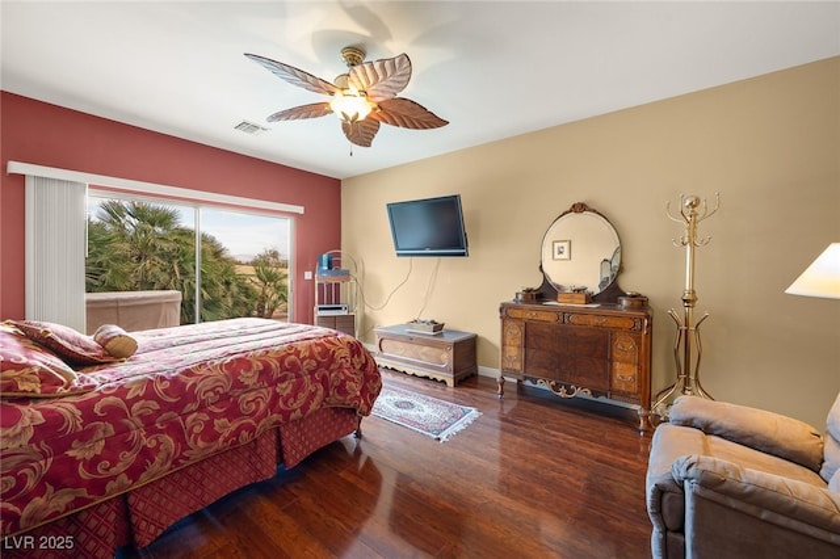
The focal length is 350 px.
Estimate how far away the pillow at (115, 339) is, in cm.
189.5
